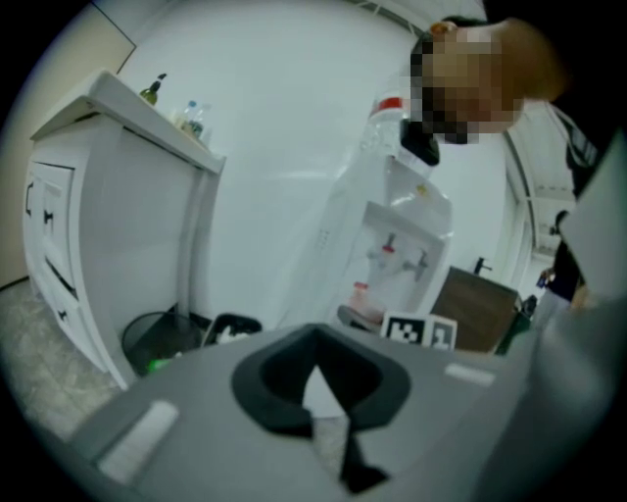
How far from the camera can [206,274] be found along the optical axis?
21.07 inches

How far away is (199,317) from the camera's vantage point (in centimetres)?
56.9

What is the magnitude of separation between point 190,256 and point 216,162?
39.0cm

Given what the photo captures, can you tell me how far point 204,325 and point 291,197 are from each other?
0.722m

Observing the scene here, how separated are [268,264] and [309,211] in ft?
0.847

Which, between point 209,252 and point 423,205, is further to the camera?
point 209,252

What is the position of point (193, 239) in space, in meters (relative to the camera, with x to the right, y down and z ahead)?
(-0.495, -0.045, 0.505)

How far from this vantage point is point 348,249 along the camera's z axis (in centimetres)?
27.0

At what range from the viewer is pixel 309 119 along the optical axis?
0.482m

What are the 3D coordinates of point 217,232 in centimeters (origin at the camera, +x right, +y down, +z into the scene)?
(-38.0, -6.9, 51.4)

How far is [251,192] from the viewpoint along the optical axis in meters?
0.506

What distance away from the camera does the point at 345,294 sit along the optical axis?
0.318 meters

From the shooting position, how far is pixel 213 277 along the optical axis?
0.542m

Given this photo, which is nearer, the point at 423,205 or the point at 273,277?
the point at 423,205

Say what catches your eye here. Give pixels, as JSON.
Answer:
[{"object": "dark wooden table", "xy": [481, 314]}, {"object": "white cabinet", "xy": [108, 217]}, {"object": "white water dispenser", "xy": [402, 245]}]

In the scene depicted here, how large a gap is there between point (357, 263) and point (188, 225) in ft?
2.033

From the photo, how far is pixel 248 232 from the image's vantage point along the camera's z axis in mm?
532
